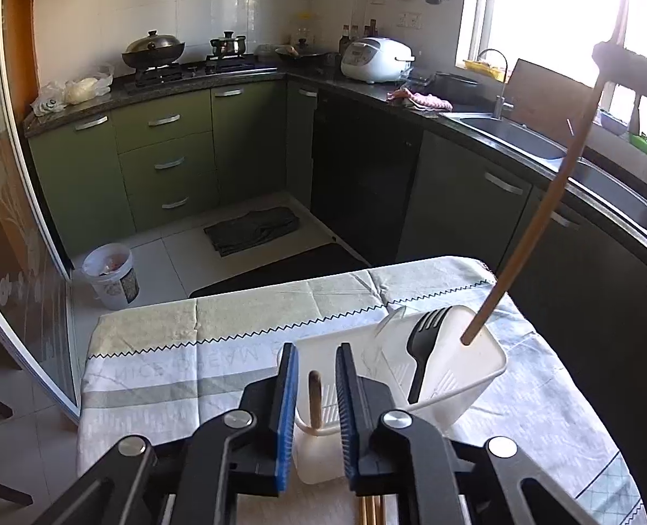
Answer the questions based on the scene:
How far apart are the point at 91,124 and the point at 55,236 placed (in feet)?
1.889

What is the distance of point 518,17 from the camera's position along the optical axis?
1059mm

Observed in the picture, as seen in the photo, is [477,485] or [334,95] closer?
[477,485]

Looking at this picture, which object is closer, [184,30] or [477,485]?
[477,485]

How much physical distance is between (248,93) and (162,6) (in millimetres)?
826

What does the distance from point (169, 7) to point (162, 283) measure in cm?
155.3

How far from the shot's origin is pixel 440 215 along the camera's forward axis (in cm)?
108.4

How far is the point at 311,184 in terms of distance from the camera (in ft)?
5.595

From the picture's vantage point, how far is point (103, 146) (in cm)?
121.8

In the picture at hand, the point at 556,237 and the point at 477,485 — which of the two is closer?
the point at 477,485

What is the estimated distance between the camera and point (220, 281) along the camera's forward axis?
4.924 feet

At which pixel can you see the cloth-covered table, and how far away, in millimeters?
(186, 352), 370 millimeters

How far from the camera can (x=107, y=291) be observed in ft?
4.017

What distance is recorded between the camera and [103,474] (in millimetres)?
52

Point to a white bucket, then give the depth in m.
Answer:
(111,274), 1.193 m

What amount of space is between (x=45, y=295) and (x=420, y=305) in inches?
50.47

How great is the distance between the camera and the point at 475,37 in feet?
4.147

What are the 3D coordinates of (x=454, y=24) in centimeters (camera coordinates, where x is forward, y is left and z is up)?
(124.1, -62.8, 113.5)

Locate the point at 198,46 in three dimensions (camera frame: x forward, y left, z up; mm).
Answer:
(1597, 716, 1260)

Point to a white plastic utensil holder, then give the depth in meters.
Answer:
(435, 369), 0.257 meters
